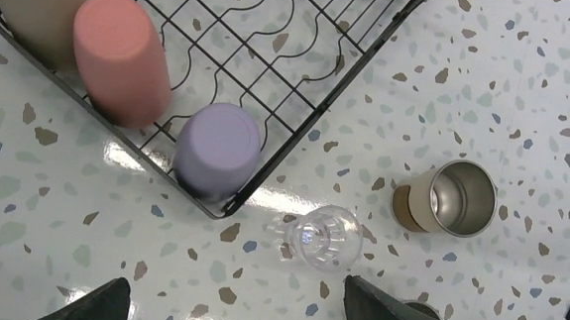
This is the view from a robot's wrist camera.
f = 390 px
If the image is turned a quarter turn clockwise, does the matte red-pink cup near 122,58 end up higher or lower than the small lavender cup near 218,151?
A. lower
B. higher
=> B
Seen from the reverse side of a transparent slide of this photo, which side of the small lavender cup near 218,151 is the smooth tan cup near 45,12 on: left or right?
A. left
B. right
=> B
